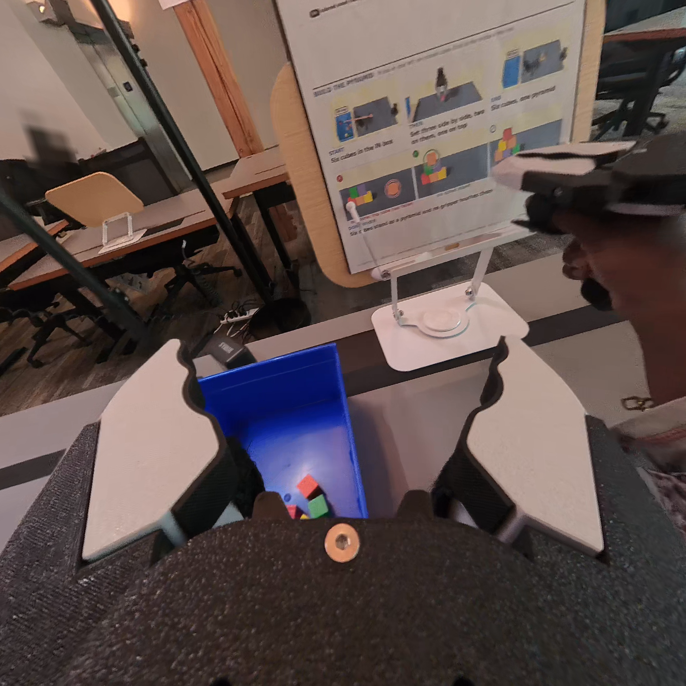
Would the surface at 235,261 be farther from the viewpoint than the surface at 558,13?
Yes
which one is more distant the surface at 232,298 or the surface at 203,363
The surface at 232,298
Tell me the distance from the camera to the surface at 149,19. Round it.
353 centimetres
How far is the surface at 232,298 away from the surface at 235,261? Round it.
63 centimetres
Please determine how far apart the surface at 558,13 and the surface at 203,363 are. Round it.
68 centimetres
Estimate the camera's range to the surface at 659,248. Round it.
19 centimetres
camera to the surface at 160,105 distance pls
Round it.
102 centimetres
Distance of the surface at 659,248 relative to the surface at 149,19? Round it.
575 centimetres
